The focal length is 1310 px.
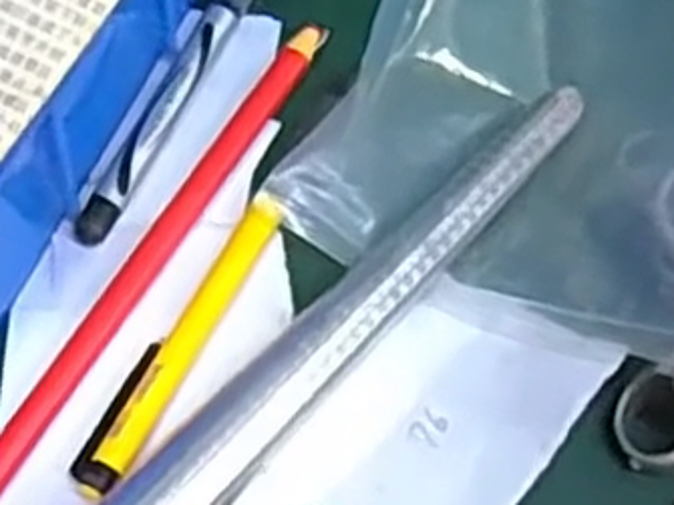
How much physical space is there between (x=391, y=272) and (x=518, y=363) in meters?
0.038

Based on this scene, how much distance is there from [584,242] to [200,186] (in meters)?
0.098

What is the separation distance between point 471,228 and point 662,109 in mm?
70

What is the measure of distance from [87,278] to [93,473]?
2.15 inches

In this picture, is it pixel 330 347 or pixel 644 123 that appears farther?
pixel 644 123

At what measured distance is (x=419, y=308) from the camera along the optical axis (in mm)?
336

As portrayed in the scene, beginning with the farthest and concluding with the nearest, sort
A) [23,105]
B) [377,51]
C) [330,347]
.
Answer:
[377,51] → [330,347] → [23,105]

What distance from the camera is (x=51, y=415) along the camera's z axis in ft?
1.011

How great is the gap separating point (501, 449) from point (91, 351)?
0.329 feet

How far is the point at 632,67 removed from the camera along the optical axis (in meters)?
0.368

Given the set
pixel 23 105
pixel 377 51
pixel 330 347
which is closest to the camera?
pixel 23 105

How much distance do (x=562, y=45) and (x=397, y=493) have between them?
0.139 m

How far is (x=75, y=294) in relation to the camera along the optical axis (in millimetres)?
330

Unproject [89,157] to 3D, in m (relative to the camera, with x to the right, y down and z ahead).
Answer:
(-0.064, -0.025, 0.338)

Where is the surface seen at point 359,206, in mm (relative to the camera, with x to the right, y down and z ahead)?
(6, -12, 339)

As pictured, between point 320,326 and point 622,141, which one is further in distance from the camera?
point 622,141

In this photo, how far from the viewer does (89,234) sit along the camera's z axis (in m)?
0.327

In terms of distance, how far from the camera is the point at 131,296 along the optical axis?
32.1 cm

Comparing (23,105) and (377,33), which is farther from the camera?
(377,33)

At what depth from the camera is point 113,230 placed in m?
0.334

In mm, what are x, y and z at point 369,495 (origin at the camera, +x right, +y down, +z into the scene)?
(7, 57, 306)

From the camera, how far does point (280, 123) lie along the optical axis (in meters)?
0.354

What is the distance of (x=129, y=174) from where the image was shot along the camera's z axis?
13.14 inches
